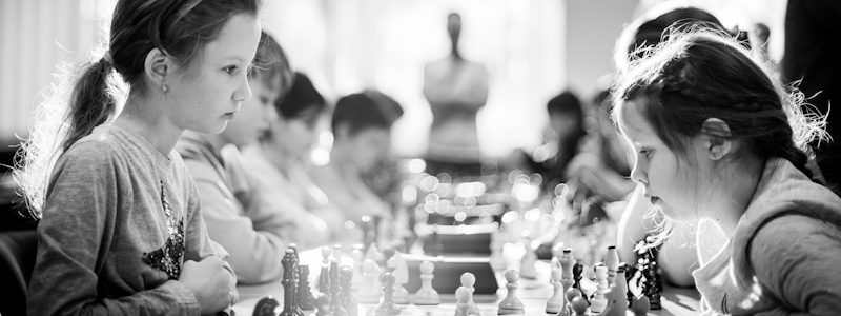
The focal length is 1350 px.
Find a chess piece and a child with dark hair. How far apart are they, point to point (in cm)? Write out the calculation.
Chess piece: pixel (649, 272), depth: about 184.6 cm
Child with dark hair: pixel (237, 184), depth: about 253.7 cm
Gap in the image plane: about 66.6 cm
Depth gap = 253.7 - 184.6 = 69.1 cm
Distance = sqrt(gap in the image plane^2 + depth gap^2) = sqrt(66.6^2 + 69.1^2) = 96.0 cm
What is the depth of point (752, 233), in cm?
155.7
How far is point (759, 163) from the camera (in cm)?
166.3
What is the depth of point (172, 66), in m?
1.74
